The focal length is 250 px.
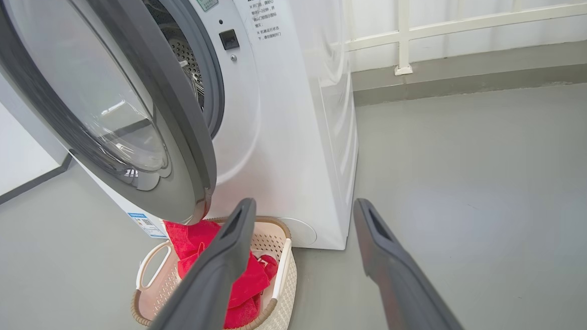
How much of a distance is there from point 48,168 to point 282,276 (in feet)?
5.454

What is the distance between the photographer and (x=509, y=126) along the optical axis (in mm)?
730

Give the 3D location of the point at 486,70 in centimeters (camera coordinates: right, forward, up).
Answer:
(73.3, 91.7, 35.9)

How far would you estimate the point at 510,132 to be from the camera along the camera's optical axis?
27.93 inches

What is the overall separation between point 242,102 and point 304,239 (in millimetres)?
318

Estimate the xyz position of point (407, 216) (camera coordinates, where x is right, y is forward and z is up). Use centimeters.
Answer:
(27.0, 58.5, -12.2)

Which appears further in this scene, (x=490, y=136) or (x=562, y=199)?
(x=490, y=136)

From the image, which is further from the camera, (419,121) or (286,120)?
(419,121)

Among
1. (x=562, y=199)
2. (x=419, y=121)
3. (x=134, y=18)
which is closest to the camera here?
(x=134, y=18)

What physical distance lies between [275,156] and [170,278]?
0.348 metres

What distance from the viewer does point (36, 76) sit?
16.62 inches

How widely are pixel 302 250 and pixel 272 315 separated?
224 millimetres

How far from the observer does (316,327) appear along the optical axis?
0.446m

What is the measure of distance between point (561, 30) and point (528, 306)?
3.859ft

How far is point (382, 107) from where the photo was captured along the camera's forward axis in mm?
1028

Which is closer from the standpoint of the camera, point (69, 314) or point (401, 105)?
point (69, 314)

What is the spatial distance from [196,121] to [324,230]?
1.115ft

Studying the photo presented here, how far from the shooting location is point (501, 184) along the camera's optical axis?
1.906 ft

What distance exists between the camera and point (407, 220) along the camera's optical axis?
22.65 inches

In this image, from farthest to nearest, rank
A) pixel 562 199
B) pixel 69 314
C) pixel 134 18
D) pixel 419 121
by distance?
1. pixel 419 121
2. pixel 69 314
3. pixel 562 199
4. pixel 134 18

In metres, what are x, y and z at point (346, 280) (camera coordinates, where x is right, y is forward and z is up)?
(0.107, 0.501, -0.234)

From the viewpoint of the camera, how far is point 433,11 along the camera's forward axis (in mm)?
967

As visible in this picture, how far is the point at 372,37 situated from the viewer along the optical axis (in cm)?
102.7
